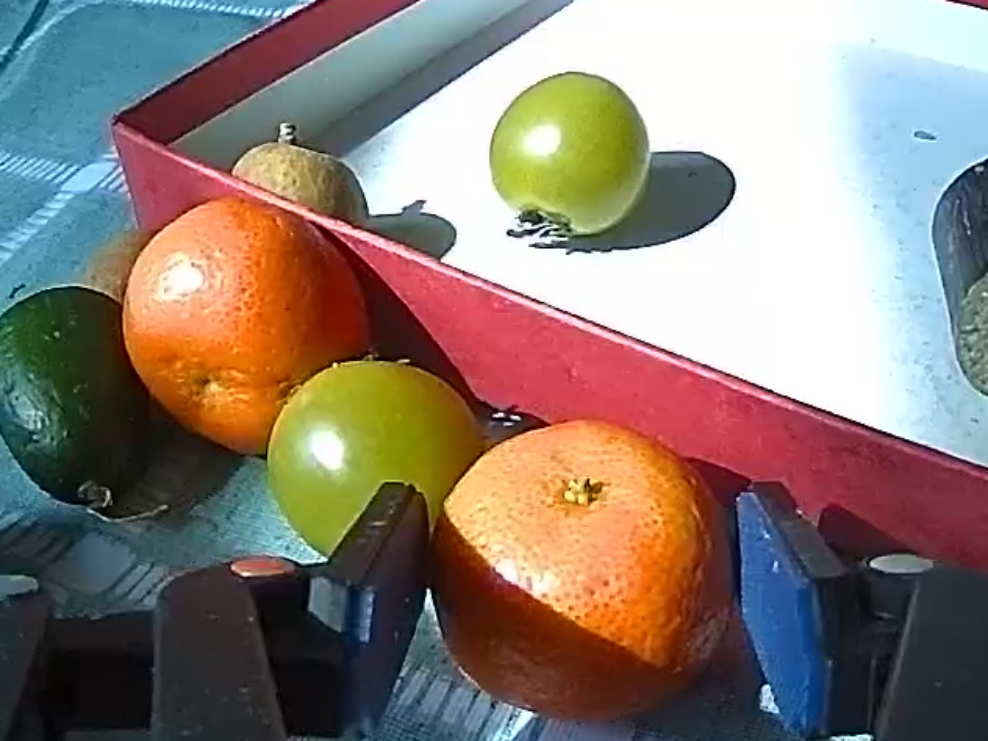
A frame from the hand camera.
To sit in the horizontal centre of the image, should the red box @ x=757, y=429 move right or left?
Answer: Left.
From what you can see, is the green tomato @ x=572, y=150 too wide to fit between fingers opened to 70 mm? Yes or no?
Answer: No.
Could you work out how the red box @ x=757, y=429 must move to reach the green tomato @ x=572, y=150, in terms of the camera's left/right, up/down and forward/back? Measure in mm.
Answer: 28 mm left / 46 mm up / 68 mm forward.
